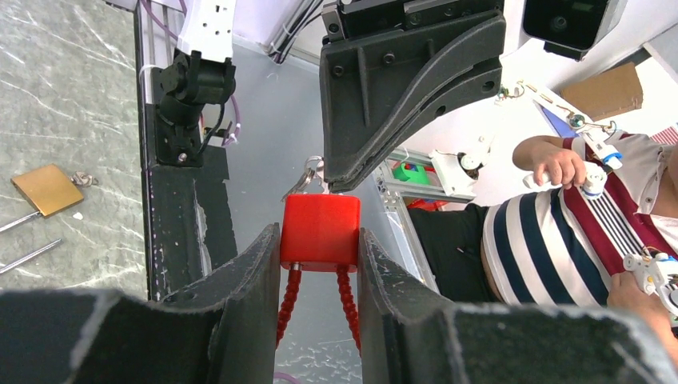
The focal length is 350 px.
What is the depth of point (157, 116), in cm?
54.7
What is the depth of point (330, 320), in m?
0.570
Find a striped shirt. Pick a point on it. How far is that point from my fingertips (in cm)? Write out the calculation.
Where the fingertips would meet: pixel (323, 234), depth ≈ 14.9 cm
Striped shirt: pixel (561, 238), depth ≈ 88.2 cm
Ahead = object depth - fingertip depth = 88.2 - 14.9 = 73.3 cm
Right of the fingertips ≈ 58.2 cm
Down from the fingertips ≈ 9.5 cm
Total distance = √(ahead² + right² + down²) = √(73.3² + 58.2² + 9.5²) = 94.1 cm
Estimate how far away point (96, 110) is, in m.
0.505
